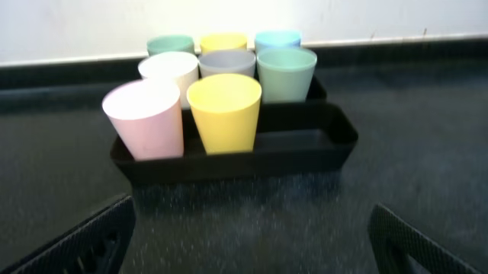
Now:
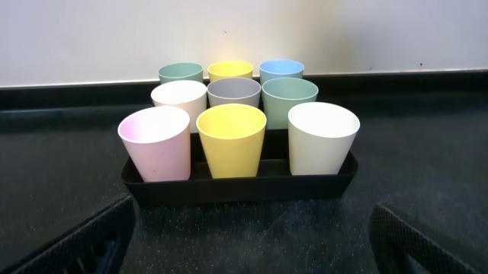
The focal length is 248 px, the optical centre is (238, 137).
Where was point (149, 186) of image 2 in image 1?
[141, 164]
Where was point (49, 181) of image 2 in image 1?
[37, 163]
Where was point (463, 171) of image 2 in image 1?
[467, 141]
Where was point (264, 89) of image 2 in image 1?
[260, 60]
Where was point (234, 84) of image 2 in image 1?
[227, 55]
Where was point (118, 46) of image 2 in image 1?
[102, 18]
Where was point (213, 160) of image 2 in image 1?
[207, 135]
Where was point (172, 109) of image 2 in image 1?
[160, 82]
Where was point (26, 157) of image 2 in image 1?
[12, 139]
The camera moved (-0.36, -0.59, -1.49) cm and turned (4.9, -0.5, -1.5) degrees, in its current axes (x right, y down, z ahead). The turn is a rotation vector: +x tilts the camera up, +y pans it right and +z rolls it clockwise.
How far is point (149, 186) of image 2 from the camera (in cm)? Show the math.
In image 1: (141, 164)
Lens distortion: small
Without the rotation = (141, 164) rotated by (-4.9, 0.5, 1.5) degrees = (141, 183)
Parallax in x = 141 − 149 = -8 px, too small to triangulate
Depth by eye ≈ 26.3 cm
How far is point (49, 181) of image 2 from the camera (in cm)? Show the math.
In image 1: (37, 163)
Lens distortion: small
Without the rotation = (37, 163) rotated by (-4.9, 0.5, 1.5) degrees = (37, 179)
Parallax in x = 37 − 49 = -12 px
Pixels from centre = 37 − 238 = -201 px
Depth = (focal length × move right − pixels from centre × move ahead) ÷ parallax = (248 × (-0.36) − (-201) × (-1.49)) ÷ (-12) = (-89.28 − 299.49) ÷ (-12) = -388.77 ÷ (-12) = 32.4 cm
